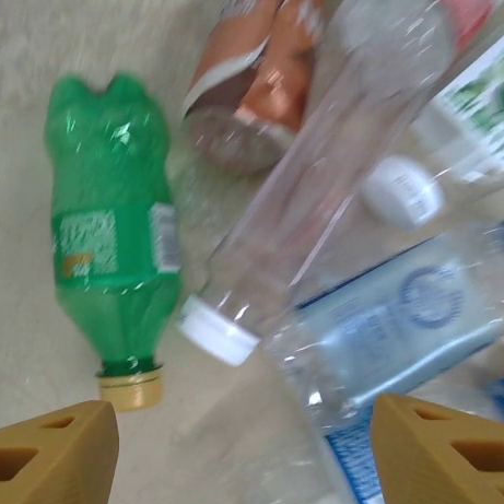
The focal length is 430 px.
**Question:** From the camera, how far is the green bottle at (110,241)?
**Answer:** That's 0.187 meters.

**Question:** In the left-right direction, how far is the green bottle at (110,241) from the fingers?
**Answer:** Roughly 0.057 meters to the left.

**Question:** sideways and vertical correction to aim the gripper at the white-capped bottle at (318,208)?
**Answer:** Move 0.035 meters to the right and 0.008 meters up to align with the white-capped bottle at (318,208).

**Question:** Camera distance of the white-capped bottle at (318,208)?
**Answer:** About 0.194 meters from the camera.

